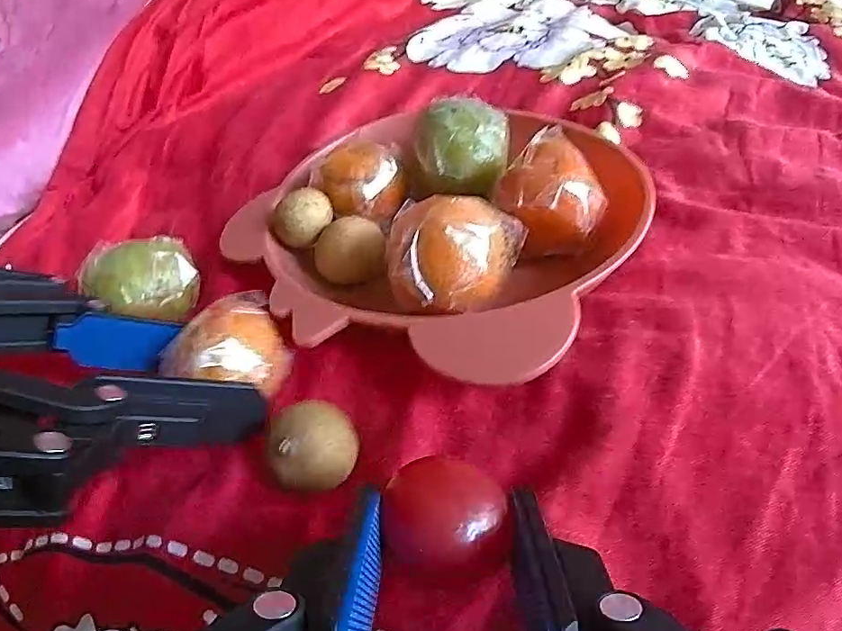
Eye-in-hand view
[request] Supposing the image were spun a quarter turn twice, would the orange at 232,344 lie to the right or left of the red tomato at 448,515?
[reply] right
[request] If the picture were mirrored vertically, on which side of the red tomato at 448,515 would the orange at 232,344 show up, right or left?
[reply] left
[request] In a y-up frame laid over the photo, is the y component of the offset vector from the red tomato at 448,515 toward the orange at 232,344 negative or positive?
[reply] positive
